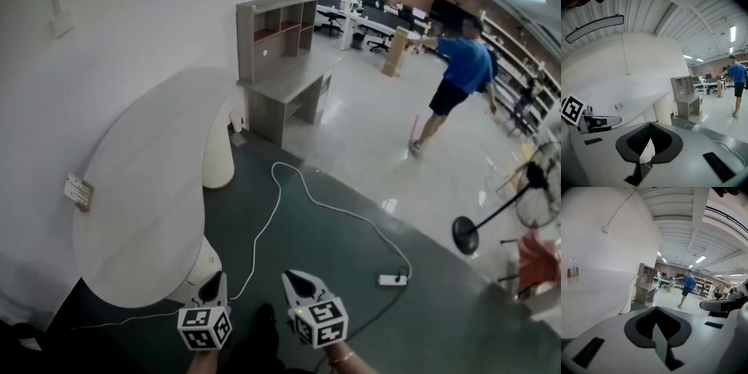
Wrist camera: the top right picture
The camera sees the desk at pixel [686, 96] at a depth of 1521mm.
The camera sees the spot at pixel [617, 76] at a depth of 915mm.
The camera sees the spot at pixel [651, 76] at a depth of 1201mm.
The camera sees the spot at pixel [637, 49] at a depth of 1051mm.
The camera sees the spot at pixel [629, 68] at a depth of 1002mm.
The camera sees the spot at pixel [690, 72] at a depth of 5171mm.
